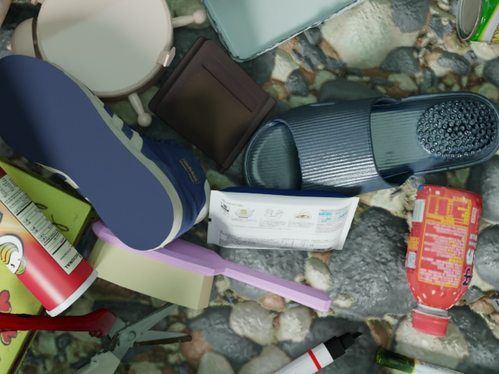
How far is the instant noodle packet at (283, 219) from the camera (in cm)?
65.3
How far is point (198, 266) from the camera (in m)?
0.617
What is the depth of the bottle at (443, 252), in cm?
65.9
